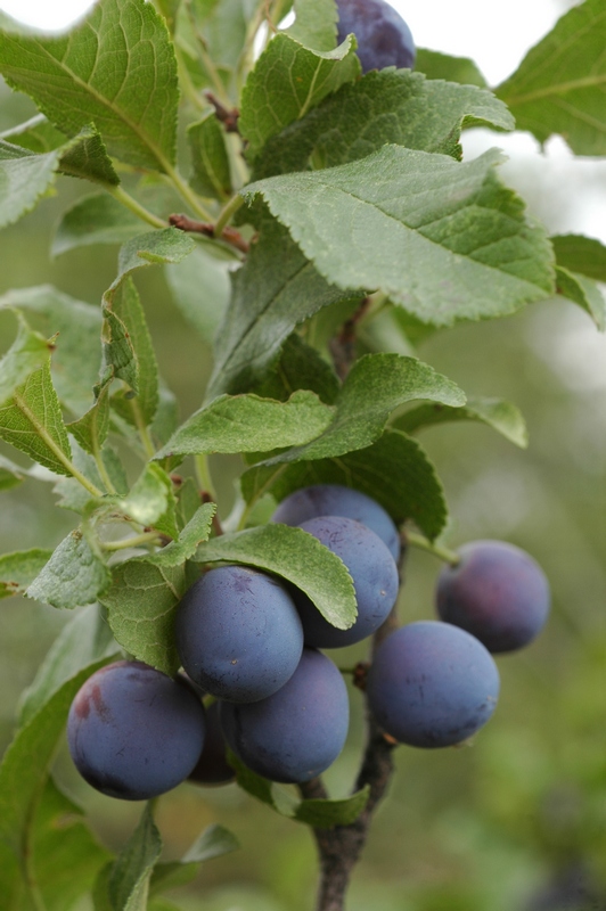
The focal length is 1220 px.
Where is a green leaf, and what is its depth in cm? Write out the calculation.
Position in the image: (418, 232)
Endpoints: (247, 187), (550, 269)
Size in pixels = √((550 − 247)² + (269 − 187)²) = 314 px
Real size ≈ 6.1 cm
Depth = focal length × real size / size in pixels = 1220 × 6.1 / 314 = 23.7 cm
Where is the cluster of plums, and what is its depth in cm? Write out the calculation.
Position in the image: (291, 666)
Endpoints: (68, 741), (543, 577)
Size in pixels = √((543 − 68)² + (741 − 577)²) = 503 px
Real size ≈ 11.5 cm
Depth = focal length × real size / size in pixels = 1220 × 11.5 / 503 = 27.9 cm
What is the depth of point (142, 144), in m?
0.301
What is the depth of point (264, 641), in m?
0.255
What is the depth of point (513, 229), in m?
0.233
